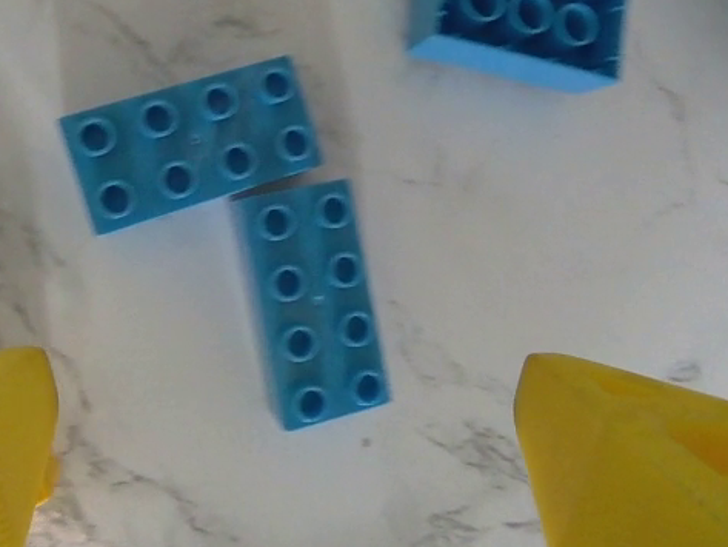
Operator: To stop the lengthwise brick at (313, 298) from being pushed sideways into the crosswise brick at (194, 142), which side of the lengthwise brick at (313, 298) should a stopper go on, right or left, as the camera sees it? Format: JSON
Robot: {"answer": "left"}
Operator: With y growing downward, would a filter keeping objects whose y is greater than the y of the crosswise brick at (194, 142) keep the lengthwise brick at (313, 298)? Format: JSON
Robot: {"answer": "yes"}
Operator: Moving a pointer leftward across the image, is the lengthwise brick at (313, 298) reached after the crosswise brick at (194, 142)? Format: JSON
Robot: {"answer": "no"}
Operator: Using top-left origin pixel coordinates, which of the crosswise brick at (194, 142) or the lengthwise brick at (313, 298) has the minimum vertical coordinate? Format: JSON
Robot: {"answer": "the crosswise brick"}
